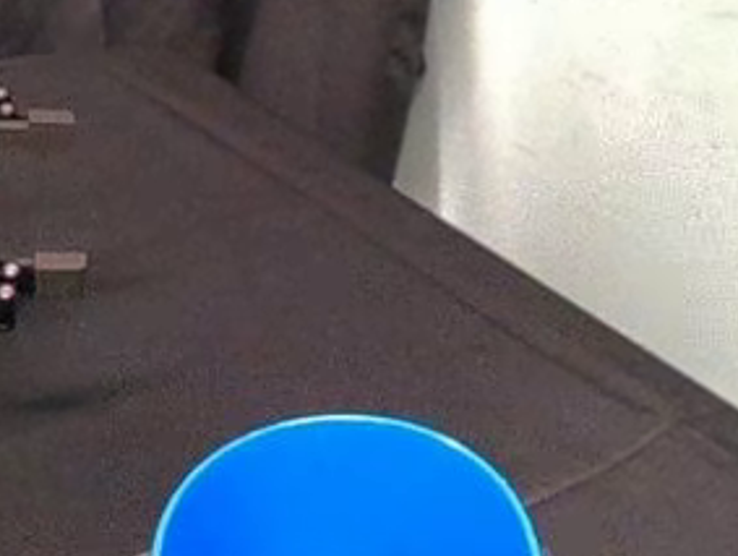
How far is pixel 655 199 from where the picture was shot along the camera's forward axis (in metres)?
0.840

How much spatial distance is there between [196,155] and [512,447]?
0.329 m

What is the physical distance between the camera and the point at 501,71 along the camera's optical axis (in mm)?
958

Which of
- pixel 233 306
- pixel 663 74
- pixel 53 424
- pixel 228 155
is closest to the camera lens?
pixel 53 424

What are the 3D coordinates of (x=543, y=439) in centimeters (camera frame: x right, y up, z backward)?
(7.3, -6.9, -44.1)

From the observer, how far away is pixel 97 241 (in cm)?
55.9

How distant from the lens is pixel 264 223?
0.594 metres

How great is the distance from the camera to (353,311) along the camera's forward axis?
20.40 inches

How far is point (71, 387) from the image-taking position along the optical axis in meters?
0.442

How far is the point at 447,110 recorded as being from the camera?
103.7cm

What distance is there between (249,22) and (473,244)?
15.46 inches

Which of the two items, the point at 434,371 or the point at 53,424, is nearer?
the point at 53,424

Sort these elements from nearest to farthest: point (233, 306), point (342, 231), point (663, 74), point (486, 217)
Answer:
1. point (233, 306)
2. point (342, 231)
3. point (663, 74)
4. point (486, 217)

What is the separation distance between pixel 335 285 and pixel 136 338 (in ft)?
0.365

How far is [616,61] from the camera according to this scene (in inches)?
33.22

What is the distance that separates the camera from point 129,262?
54.1 centimetres

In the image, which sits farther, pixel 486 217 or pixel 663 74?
pixel 486 217

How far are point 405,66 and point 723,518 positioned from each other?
53.6 centimetres

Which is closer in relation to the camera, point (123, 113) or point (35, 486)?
point (35, 486)

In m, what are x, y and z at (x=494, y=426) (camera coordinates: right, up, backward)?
(0.053, -0.064, -0.445)

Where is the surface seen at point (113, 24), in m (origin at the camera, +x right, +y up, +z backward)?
(-0.211, 0.208, -0.839)

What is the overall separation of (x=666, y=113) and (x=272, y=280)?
0.412 metres

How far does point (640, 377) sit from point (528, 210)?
0.500 m
